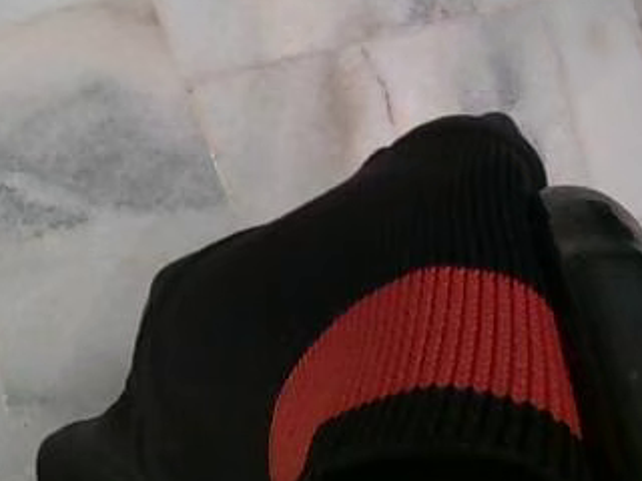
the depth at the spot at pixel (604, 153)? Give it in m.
0.883 meters
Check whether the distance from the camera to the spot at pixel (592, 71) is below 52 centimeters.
no
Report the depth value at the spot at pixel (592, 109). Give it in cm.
89.3 centimeters
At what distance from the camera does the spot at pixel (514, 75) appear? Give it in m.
0.885 meters
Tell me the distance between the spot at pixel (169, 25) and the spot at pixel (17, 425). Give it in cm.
40.6 centimeters
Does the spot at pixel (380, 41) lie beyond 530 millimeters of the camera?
yes
